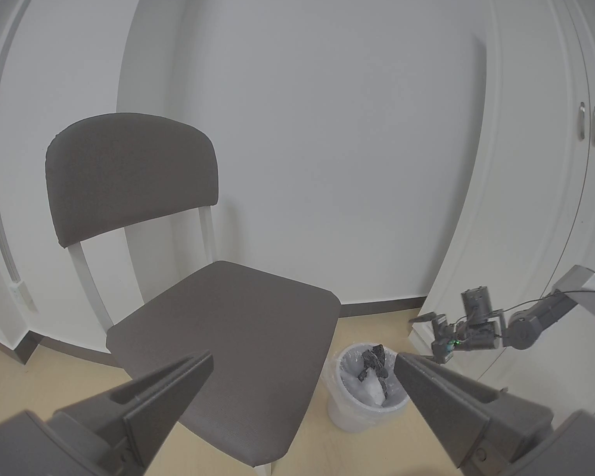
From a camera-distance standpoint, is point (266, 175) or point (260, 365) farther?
point (266, 175)

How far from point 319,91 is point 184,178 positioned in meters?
0.515

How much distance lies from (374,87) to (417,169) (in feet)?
1.226

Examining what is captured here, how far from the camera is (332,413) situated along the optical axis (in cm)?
48.1

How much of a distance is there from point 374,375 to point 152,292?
71.0cm

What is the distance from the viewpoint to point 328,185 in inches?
28.56

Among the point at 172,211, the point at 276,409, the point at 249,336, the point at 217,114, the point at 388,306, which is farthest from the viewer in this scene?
the point at 388,306

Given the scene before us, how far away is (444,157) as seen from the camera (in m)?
0.753

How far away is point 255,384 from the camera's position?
0.763 feet

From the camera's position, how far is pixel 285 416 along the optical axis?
0.639ft

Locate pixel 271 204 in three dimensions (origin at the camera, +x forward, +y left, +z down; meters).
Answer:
(0.715, 0.093, -0.120)

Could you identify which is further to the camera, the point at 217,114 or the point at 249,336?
the point at 217,114

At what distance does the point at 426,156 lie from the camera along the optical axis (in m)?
0.740

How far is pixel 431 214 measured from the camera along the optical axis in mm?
856

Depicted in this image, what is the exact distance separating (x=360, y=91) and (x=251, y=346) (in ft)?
2.691

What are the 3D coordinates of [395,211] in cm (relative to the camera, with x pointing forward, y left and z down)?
(81.6, -42.2, -12.0)

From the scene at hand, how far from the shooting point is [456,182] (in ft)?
2.669

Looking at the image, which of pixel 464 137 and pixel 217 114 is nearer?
pixel 217 114

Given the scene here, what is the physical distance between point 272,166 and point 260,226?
8.58 inches

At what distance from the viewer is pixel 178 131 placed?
0.370 metres

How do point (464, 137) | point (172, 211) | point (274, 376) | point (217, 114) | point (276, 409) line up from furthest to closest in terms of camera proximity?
point (464, 137)
point (217, 114)
point (172, 211)
point (274, 376)
point (276, 409)

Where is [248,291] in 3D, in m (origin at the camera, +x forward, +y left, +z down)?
(0.439, 0.112, 0.120)

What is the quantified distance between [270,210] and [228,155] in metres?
0.237
